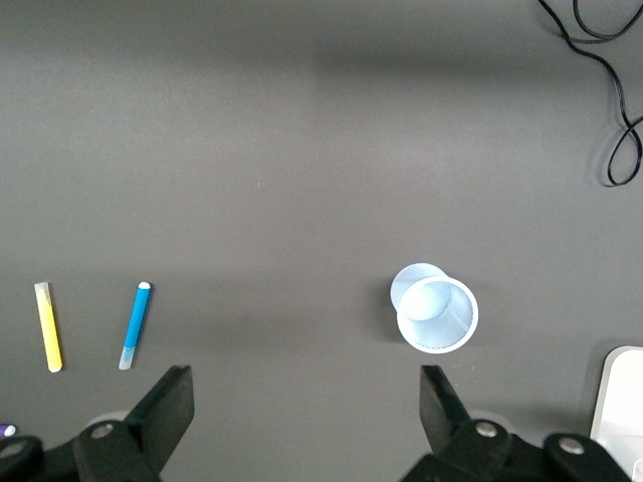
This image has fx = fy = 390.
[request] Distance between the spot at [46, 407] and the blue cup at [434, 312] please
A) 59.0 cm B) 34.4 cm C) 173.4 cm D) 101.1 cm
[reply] A
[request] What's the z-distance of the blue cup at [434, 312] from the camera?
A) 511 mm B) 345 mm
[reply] A
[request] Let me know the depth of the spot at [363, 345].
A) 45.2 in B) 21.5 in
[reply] B
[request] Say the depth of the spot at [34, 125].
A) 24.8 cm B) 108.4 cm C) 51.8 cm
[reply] C
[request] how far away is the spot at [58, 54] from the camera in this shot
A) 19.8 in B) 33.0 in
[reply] A
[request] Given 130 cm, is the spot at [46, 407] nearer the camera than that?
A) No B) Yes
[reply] B
